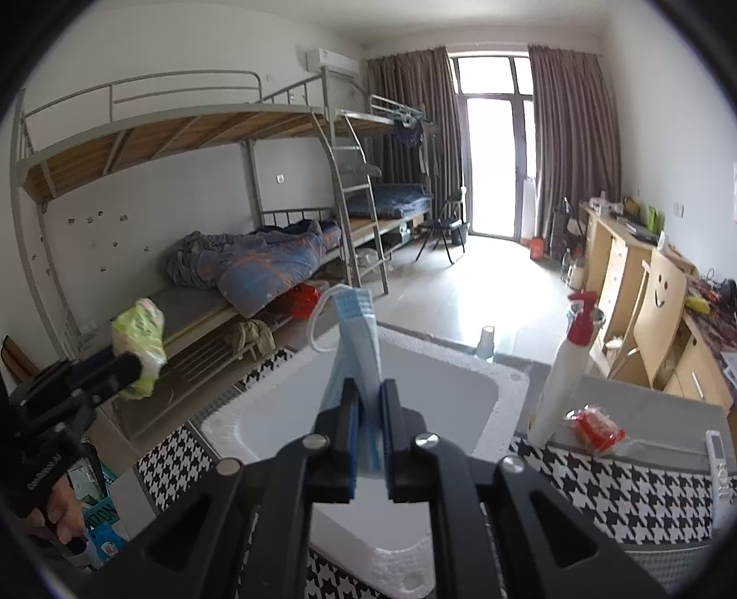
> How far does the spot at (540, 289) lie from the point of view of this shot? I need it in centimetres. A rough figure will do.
approximately 219 centimetres
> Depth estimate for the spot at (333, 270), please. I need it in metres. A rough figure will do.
approximately 2.46 metres
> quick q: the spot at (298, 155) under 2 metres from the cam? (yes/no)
no
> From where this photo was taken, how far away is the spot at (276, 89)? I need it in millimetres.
approximately 2115 millimetres
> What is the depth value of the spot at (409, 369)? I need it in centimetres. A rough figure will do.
approximately 23 centimetres
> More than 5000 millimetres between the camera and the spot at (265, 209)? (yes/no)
no
